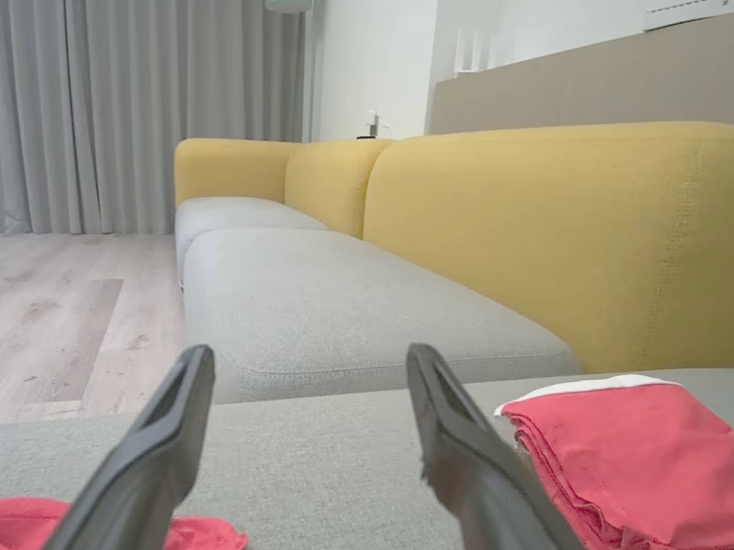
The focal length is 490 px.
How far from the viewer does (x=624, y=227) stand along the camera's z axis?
0.776 m

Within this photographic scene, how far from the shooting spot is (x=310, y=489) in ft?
0.985

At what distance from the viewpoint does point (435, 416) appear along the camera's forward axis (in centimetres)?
8.6

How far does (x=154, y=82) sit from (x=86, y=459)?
11.501 ft

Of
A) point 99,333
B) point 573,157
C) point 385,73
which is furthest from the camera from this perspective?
point 385,73

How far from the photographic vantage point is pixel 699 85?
1007 mm

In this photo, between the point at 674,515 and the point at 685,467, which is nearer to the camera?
the point at 674,515

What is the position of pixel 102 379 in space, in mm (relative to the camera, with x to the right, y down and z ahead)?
(-700, 274, 1190)

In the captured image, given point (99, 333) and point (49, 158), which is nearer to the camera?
point (99, 333)

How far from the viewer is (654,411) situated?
0.336m

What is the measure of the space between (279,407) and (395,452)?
0.401 feet

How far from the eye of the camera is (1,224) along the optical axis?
3043 millimetres

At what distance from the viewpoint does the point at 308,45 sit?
11.454ft

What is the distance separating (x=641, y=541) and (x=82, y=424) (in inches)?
15.57

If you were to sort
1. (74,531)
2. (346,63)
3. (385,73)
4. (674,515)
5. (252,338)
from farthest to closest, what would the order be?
(346,63)
(385,73)
(252,338)
(674,515)
(74,531)

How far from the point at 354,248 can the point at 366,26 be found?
165.3 centimetres

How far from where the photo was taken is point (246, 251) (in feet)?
3.760

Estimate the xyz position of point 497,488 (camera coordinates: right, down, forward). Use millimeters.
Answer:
(19, 32, 71)

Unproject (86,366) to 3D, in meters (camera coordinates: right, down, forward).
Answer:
(-0.782, 0.253, 1.251)

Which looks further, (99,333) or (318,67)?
(318,67)

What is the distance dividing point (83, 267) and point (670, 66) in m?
2.435

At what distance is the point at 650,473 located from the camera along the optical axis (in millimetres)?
287

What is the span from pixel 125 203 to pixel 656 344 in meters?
3.423
